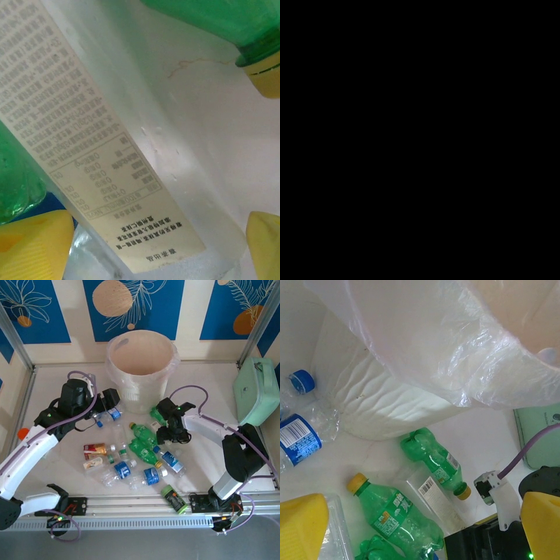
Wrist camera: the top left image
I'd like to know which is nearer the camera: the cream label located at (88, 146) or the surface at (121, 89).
The cream label located at (88, 146).
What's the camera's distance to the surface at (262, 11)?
Around 6.6 cm.
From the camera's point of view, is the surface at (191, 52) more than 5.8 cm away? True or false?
True.
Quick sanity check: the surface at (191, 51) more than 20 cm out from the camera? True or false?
False.
